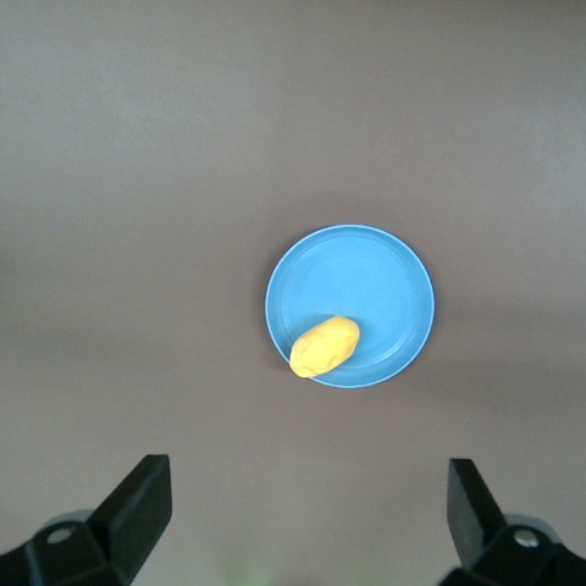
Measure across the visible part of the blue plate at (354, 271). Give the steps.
Real span ≈ 19.6 cm
Opposite edges: (284, 257), (417, 353)
Span in pixels = √((417 − 284)² + (353 − 257)²) = 164 px
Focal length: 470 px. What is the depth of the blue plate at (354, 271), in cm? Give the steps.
Distance = focal length × real span / span in pixels = 470 × 19.6 / 164 = 56.2 cm
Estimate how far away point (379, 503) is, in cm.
64.0
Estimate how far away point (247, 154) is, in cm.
53.5
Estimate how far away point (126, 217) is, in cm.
54.9
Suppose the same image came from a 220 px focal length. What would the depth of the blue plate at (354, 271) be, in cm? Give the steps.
Distance = focal length × real span / span in pixels = 220 × 19.6 / 164 = 26.3 cm
